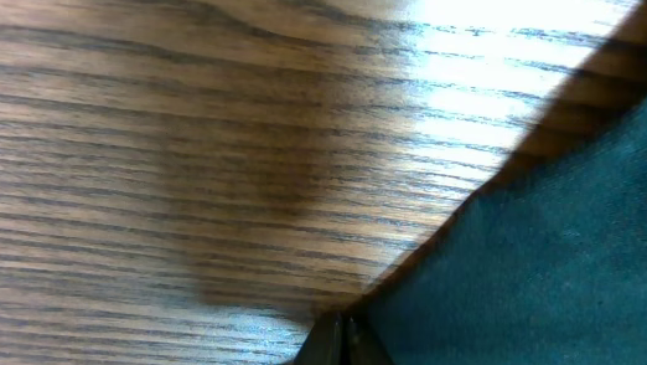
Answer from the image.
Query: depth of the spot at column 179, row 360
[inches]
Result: The depth is 4.0 inches.
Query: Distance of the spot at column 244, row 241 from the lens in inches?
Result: The camera is 3.6 inches from the spot at column 244, row 241.
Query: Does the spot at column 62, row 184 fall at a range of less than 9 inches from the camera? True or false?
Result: True
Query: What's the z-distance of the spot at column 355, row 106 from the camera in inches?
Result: It's roughly 3.1 inches from the lens.
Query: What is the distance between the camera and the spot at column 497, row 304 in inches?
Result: Somewhere near 3.6 inches.
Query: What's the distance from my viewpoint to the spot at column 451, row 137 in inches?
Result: Close to 3.2 inches.
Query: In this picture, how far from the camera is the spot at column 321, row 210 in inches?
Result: That's 3.4 inches.
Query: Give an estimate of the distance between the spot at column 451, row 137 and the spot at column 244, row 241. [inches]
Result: The distance is about 2.0 inches.
